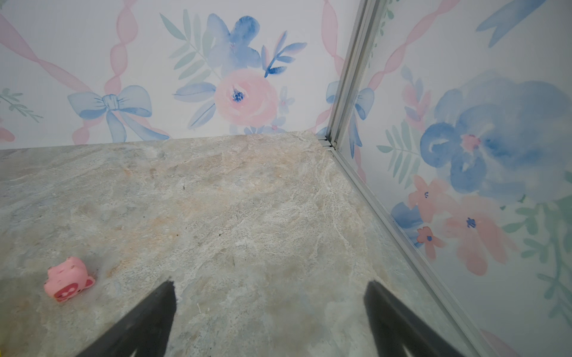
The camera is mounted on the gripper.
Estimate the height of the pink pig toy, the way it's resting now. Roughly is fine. Its top is 32 mm up.
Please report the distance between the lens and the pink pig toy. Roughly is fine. Estimated at 206 mm.
